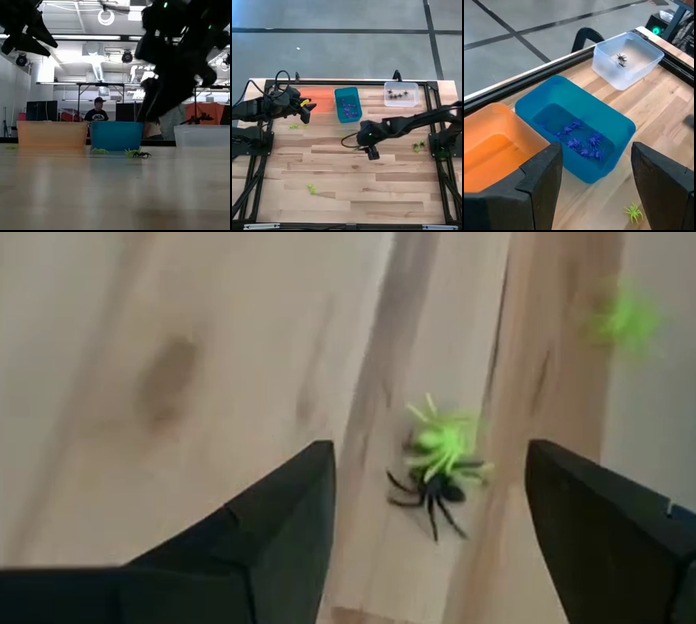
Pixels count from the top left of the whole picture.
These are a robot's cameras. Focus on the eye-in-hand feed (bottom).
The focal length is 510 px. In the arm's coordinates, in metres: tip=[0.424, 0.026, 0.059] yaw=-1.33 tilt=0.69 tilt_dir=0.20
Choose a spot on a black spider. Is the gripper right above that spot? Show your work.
Black spider: pixel (427, 491)
Where the gripper would land: (415, 491)
Error right in the image ~ 0.004 m
Error up in the image ~ 0.000 m
Image right, in the arm's axes = (cos(yaw), sin(yaw)) = (cos(-1.33), sin(-1.33)) = (0.238, -0.971)
Image up, in the arm's axes = (-sin(yaw), cos(yaw)) = (0.971, 0.238)
Move = error right * image right + error up * image up = 0.004 * (0.238, -0.971) + 0.000 * (0.971, 0.238) = (0.001, -0.004) m
New position = tip + move = (0.424, 0.026) + (0.001, -0.004) = (0.425, 0.022) m
Length of the move = sqrt(0.001**2 + (-0.004)**2) = 0.004 m
Lined up (within 0.02 m)? 0.004 < 0.02, so yes
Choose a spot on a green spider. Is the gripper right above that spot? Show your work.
Green spider: pixel (440, 443)
Where the gripper would land: (415, 491)
Error right in the image ~ 0.009 m
Error up in the image ~ 0.015 m
Image right, in the arm's axes = (cos(yaw), sin(yaw)) = (cos(-1.33), sin(-1.33)) = (0.238, -0.971)
Image up, in the arm's axes = (-sin(yaw), cos(yaw)) = (0.971, 0.238)
Move = error right * image right + error up * image up = 0.009 * (0.238, -0.971) + 0.015 * (0.971, 0.238) = (0.017, -0.005) m
New position = tip + move = (0.424, 0.026) + (0.017, -0.005) = (0.441, 0.021) m
Length of the move = sqrt(0.017**2 + (-0.005)**2) = 0.018 m
Lined up (within 0.02 m)? 0.018 < 0.02, so yes
